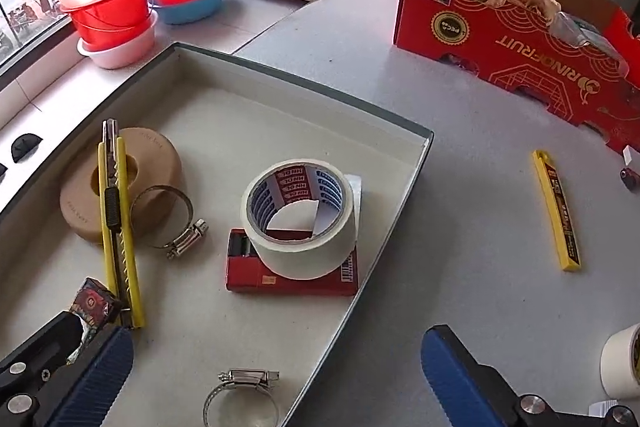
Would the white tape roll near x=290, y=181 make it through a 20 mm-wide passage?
Nope.
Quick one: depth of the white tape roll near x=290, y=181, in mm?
184 mm from the camera.
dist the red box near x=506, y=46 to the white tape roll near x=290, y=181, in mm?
Around 236 mm, point to point.
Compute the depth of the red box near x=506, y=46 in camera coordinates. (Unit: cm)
Approximately 23.8 cm.
